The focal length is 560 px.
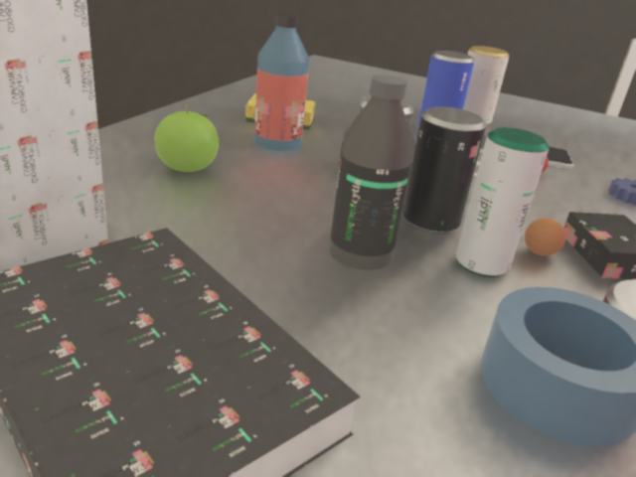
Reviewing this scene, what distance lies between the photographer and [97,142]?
45.9cm

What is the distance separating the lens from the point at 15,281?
15.83 inches

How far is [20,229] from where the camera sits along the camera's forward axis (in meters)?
0.430

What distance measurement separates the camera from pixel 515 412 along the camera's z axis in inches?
15.09

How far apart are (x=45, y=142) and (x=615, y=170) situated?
2.560ft

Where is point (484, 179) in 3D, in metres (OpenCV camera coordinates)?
(0.149, -0.053, 0.503)

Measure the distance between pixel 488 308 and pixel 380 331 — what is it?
110 mm

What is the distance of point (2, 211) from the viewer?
0.413 meters

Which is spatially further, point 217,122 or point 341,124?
point 341,124

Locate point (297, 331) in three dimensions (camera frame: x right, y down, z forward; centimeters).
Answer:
(-1.6, 7.3, 44.0)

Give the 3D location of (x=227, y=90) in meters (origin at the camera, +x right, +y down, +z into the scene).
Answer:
(-0.162, -0.263, 1.001)

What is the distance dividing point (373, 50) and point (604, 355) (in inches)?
102.13

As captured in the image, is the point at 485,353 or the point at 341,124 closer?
the point at 485,353

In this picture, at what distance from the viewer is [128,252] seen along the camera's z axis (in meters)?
0.450

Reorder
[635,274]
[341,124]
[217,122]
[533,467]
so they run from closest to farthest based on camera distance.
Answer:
[533,467] → [635,274] → [217,122] → [341,124]

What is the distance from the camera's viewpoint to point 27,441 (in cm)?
28.8

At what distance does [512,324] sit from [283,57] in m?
0.468

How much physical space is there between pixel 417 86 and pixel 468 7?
174.2 cm

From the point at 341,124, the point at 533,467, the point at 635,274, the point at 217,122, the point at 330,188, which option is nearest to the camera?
the point at 533,467

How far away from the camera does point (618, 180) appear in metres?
0.766

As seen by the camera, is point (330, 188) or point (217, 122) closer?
point (330, 188)

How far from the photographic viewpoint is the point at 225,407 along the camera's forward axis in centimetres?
32.1

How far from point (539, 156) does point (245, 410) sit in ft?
1.067
